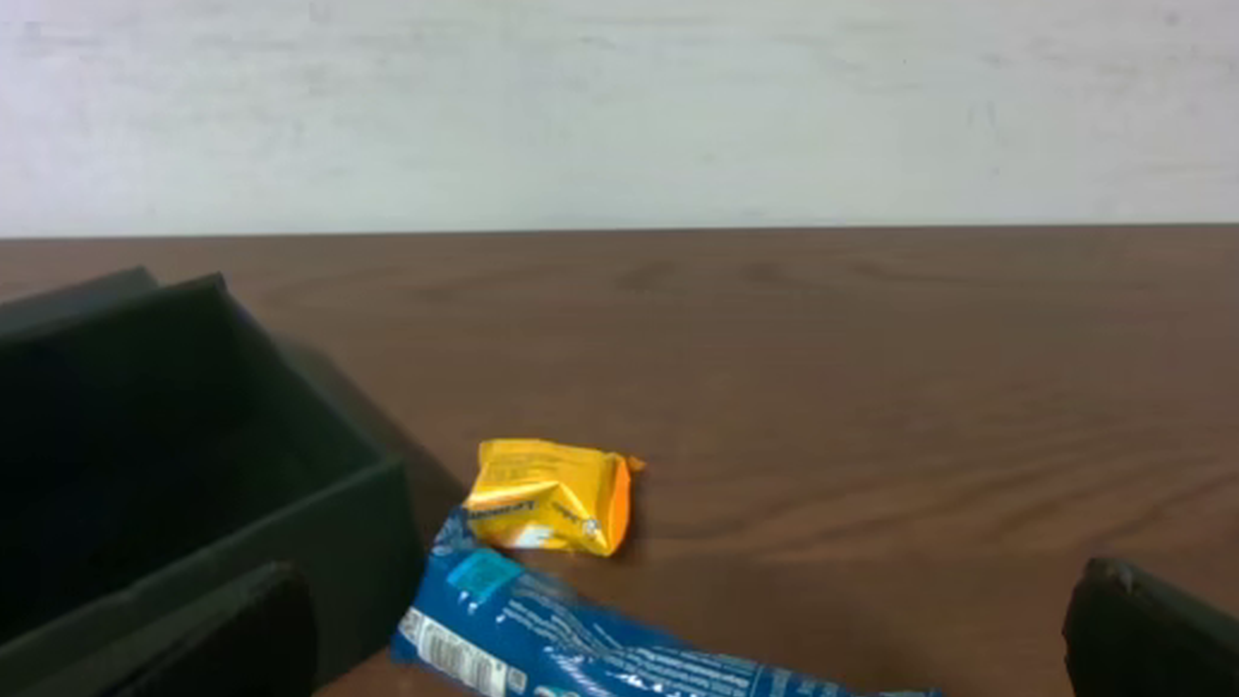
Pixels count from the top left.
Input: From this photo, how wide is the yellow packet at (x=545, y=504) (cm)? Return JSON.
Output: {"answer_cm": 4.1}
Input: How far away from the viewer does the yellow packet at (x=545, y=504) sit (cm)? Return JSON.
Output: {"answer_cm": 30.8}
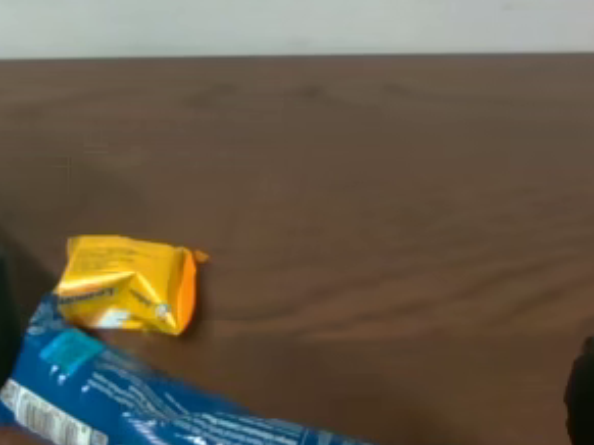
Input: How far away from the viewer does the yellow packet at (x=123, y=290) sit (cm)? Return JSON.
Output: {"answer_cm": 30.8}
